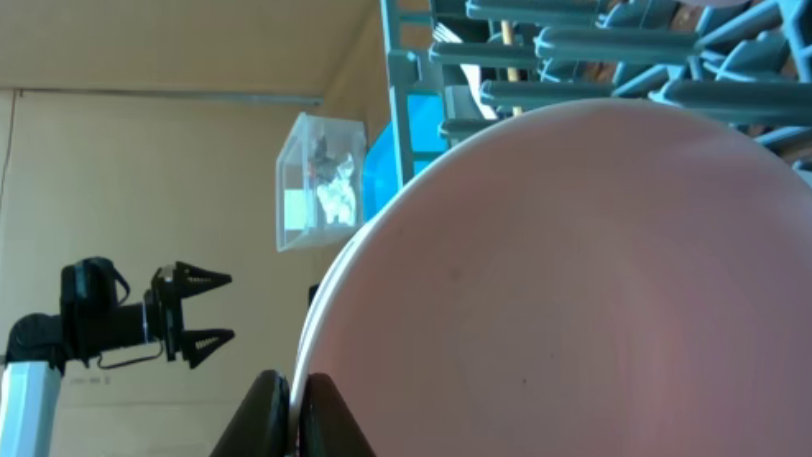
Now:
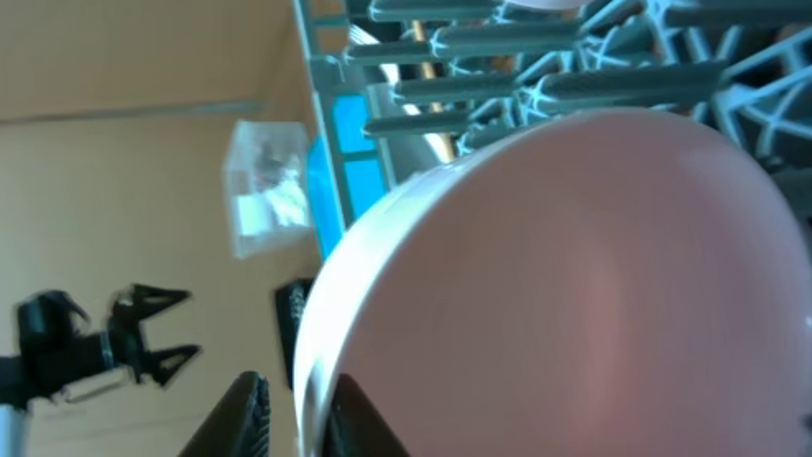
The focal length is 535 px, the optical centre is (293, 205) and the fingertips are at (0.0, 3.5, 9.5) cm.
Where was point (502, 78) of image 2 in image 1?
[596, 89]
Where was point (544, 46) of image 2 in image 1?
[653, 57]
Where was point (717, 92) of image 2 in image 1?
out of view
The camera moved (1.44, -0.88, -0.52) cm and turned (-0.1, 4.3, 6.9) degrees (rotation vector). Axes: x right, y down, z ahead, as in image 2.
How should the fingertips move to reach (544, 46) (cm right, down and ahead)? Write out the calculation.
In image 1: (653, 57)
Lens distortion: small
Without the rotation = (653, 57) rotated by (0.1, -4.3, -6.9) degrees = (579, 25)
Shift in x = 579 - 544 = 35 px
Pixels from centre = 579 - 293 = 286 px
Depth = (focal length * move right - pixels from centre * move ahead) / shift = (535 * 1.44 - 286 * (-0.52)) / 35 = (770.4 - (-148.72)) / 35 = 919.12 / 35 = 26.3 cm
Right of the camera: about 12.5 cm
Down from the camera: about -7.8 cm
From the fingertips = (right, down, depth) - fingertips = (12.5, -7.8, 26.3) - (0.0, 3.5, 9.5) = (12.5, -11.3, 16.8) cm
Between the fingers? no
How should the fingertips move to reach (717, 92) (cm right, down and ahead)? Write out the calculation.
In image 1: out of view, so can't triangulate
Depth: about 19.5 cm
Right of the camera: about 15.7 cm
Down from the camera: about -4.1 cm
From the fingertips = (right, down, depth) - fingertips = (15.7, -4.1, 19.5) - (0.0, 3.5, 9.5) = (15.7, -7.6, 10.0) cm
Between the fingers? no
